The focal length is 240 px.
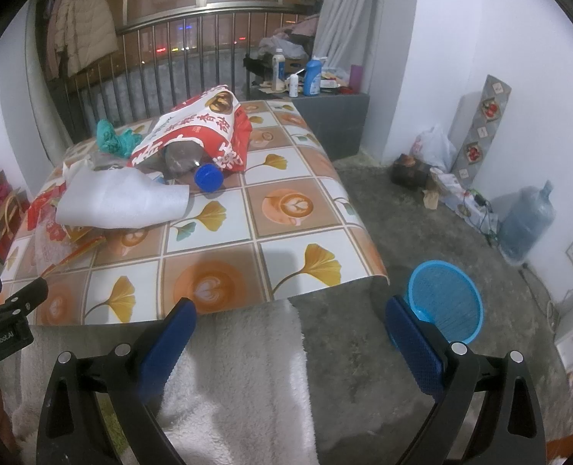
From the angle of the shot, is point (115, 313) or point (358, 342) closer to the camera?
point (115, 313)

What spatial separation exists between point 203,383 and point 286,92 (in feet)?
3.528

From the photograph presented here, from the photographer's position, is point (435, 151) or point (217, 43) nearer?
point (435, 151)

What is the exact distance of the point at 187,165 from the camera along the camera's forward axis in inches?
10.75

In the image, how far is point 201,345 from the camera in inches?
7.45

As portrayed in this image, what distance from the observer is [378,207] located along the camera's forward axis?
1032 mm

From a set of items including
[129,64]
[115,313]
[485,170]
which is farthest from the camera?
[129,64]

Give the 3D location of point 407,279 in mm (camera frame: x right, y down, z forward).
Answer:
(440, 171, 766)

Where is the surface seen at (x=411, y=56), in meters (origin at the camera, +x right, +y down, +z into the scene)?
(0.621, -0.890, 0.809)

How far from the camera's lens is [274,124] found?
1.447 ft

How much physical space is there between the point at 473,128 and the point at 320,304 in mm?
1257

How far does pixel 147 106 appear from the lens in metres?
1.773

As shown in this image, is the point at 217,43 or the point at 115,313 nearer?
the point at 115,313

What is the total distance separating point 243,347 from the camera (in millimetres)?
198

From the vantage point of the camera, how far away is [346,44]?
1009mm

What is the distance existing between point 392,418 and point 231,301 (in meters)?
0.635

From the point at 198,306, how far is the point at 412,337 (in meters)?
0.161

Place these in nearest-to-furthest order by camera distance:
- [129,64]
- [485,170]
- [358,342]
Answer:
[358,342], [485,170], [129,64]

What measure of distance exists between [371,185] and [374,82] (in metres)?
0.634

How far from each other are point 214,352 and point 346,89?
48.99 inches

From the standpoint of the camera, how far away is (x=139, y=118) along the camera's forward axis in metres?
1.827

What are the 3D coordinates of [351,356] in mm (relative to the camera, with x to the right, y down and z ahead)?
(186, 360, 596)

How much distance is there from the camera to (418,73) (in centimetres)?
88.8
